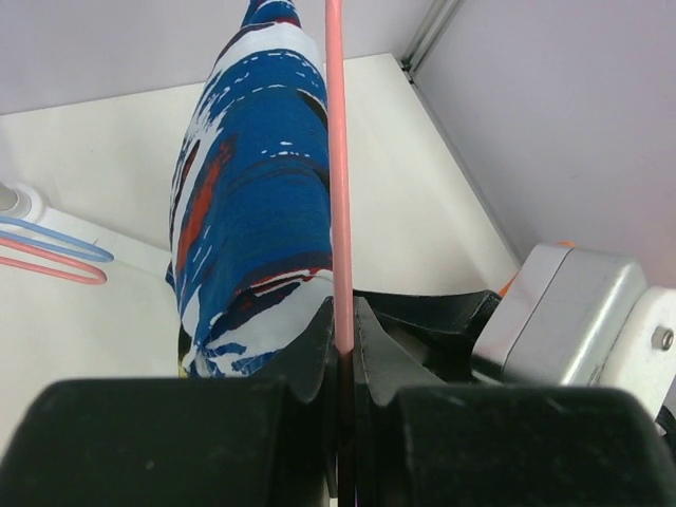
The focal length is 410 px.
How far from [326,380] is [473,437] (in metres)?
0.05

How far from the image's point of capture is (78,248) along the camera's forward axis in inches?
18.27

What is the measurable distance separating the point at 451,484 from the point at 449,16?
78.4 cm

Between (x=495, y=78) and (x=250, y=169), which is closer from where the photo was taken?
(x=250, y=169)

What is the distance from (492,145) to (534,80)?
0.12m

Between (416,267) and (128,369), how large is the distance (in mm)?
387

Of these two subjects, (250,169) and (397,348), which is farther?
(250,169)

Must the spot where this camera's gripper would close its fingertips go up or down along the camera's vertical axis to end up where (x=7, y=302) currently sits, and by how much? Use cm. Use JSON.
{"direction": "down", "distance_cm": 3.2}

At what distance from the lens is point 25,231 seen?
17.64 inches

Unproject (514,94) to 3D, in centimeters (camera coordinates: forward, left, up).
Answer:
(62.9, -26.3, 24.5)

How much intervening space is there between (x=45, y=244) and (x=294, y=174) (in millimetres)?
403

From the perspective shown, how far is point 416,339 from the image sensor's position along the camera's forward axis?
0.18 m

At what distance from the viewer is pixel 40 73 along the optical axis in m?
0.47

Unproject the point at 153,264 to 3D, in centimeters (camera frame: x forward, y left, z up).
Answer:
(46.9, 21.7, -1.2)

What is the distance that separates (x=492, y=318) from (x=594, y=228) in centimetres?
54.9

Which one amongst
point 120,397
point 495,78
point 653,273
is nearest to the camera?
point 120,397

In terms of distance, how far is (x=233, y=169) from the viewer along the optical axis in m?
0.21

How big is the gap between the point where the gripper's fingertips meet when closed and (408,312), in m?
0.05

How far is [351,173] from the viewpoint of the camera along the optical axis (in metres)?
0.62

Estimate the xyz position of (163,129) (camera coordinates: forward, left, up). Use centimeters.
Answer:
(55.0, 24.2, 16.7)

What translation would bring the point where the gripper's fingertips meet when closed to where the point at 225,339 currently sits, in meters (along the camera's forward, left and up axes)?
(0.037, 0.054, -0.019)

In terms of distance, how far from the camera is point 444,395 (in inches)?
1.30

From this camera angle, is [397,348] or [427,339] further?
[427,339]

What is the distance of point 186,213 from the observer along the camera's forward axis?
23.6 centimetres

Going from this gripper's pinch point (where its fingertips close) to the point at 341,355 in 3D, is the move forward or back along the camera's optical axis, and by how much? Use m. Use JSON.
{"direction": "back", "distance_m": 0.054}

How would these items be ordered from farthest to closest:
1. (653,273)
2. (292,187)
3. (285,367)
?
(653,273) > (292,187) > (285,367)

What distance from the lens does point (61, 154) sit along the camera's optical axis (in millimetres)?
498
